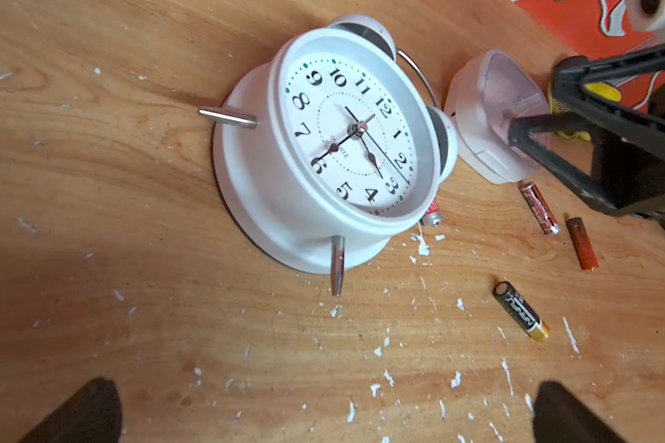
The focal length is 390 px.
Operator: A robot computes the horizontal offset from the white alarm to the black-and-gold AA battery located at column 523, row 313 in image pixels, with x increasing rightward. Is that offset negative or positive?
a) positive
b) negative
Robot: a) positive
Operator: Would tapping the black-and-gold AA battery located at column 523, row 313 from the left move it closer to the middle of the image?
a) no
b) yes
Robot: a) no
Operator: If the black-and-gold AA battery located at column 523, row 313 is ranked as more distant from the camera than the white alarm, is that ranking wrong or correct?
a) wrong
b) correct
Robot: b) correct
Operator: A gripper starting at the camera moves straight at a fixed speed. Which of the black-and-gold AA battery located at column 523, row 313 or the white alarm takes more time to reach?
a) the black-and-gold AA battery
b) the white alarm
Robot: a) the black-and-gold AA battery
